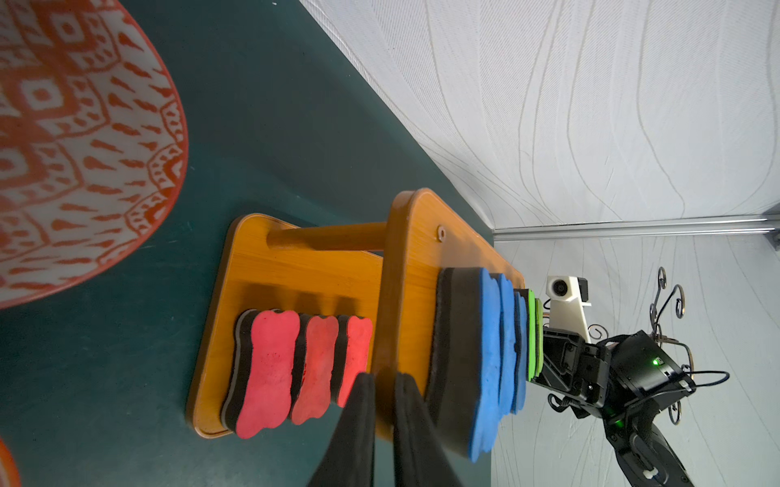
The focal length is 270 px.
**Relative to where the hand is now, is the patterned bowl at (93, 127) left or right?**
left

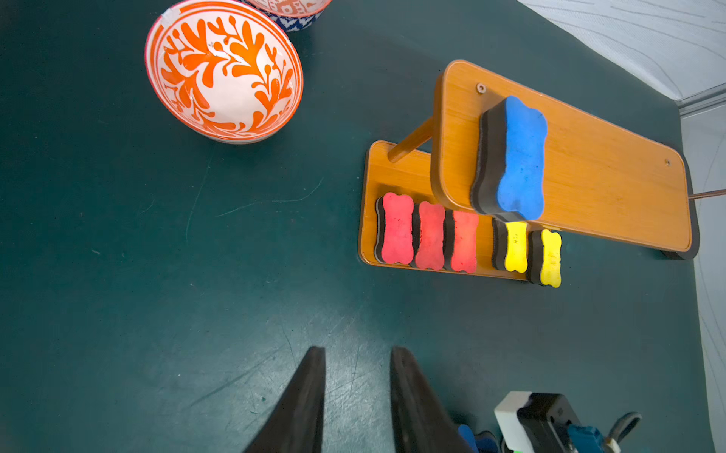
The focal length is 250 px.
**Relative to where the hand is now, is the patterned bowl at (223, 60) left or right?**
left

